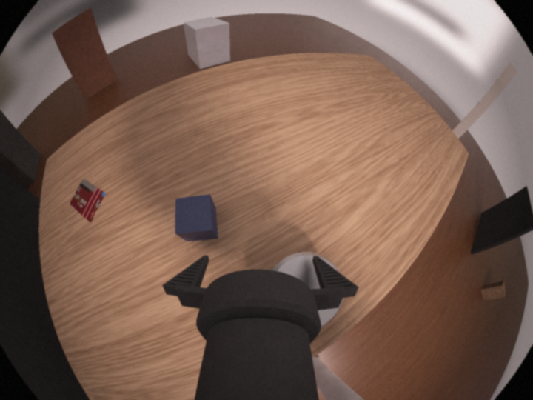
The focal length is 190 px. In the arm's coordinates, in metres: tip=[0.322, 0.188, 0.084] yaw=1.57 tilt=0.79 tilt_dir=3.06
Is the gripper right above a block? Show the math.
Block: at (196, 218)
Spot straight below the gripper: (258, 263)
Gap right in the picture ≈ -0.065 m
Gap up in the picture ≈ 0.040 m
Picture right, in the arm's axes = (cos(yaw), sin(yaw)) = (cos(1.57), sin(1.57)) = (0.001, 1.000)
Picture up, in the arm's axes = (-sin(yaw), cos(yaw)) = (-1.000, 0.001)
Move = gap right * picture right + gap up * picture up = -0.065 * (0.001, 1.000) + 0.040 * (-1.000, 0.001) = (-0.040, -0.065) m
New position = tip + move = (0.322, 0.188) + (-0.040, -0.065) = (0.282, 0.123) m
Distance to move = sqrt((-0.040)^2 + (-0.065)^2) = 0.076 m
Lined up (within 0.02 m)? 0.076 >= 0.02, so no
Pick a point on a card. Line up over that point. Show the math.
Card: at (87, 199)
Spot straight below the gripper: (258, 263)
Gap right in the picture ≈ -0.286 m
Gap up in the picture ≈ 0.069 m
Picture right, in the arm's axes = (cos(yaw), sin(yaw)) = (cos(1.57), sin(1.57)) = (0.001, 1.000)
Picture up, in the arm's axes = (-sin(yaw), cos(yaw)) = (-1.000, 0.001)
Move = gap right * picture right + gap up * picture up = -0.286 * (0.001, 1.000) + 0.069 * (-1.000, 0.001) = (-0.069, -0.286) m
New position = tip + move = (0.322, 0.188) + (-0.069, -0.286) = (0.253, -0.098) m
Distance to move = sqrt((-0.069)^2 + (-0.286)^2) = 0.294 m
Lined up before moving (within 0.02 m)? 0.294 >= 0.02, so no
